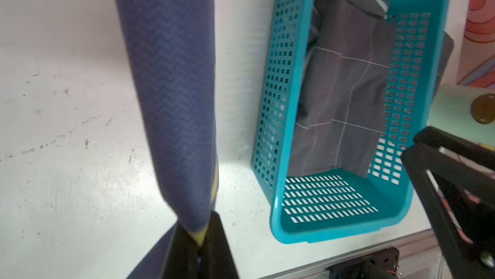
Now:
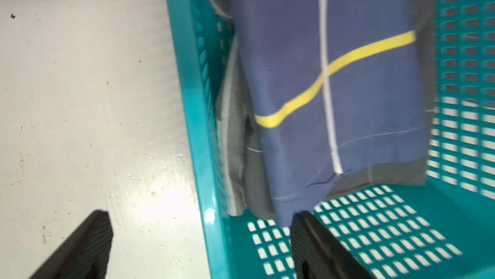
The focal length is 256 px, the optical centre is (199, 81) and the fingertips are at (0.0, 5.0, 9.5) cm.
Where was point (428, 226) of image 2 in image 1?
[362, 197]
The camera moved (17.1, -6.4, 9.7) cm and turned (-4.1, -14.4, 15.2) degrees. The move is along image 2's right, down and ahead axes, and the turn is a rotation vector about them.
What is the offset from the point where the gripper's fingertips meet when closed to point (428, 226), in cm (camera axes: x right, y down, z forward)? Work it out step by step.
Same point in image 1: (362, 197)
Lens distortion: small
Corrected for the turn = (362, 197) rotated by (4.1, 14.4, -15.2) degrees = (496, 135)
Parallax in y = 135 - 226 = -91 px
Pixels from centre = 135 - 81 = 54 px
Depth = (focal length * move down - pixels from centre * move ahead) / parallax = (256 * (-6.4) - 54 * 9.7) / (-91) = (-1638.4 - 523.8) / (-91) = -2162.2 / (-91) = 23.8 cm
Right of the camera ≈ 21.3 cm
Down from the camera ≈ 12.7 cm
From the fingertips = (right, down, depth) - fingertips = (21.3, 12.7, 23.8) - (0.0, 5.0, 9.5) = (21.3, 7.7, 14.3) cm
Would closing now pinch that exact spot? no
